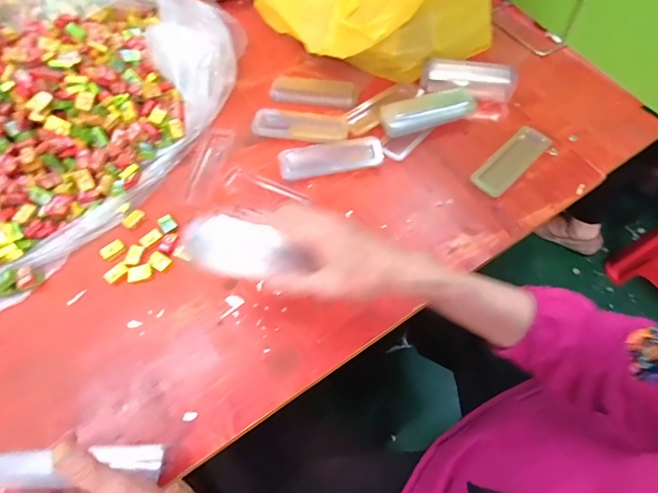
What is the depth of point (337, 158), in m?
0.534
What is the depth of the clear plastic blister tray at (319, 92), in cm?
60.8
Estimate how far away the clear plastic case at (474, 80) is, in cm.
59.1
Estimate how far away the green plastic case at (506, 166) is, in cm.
54.3
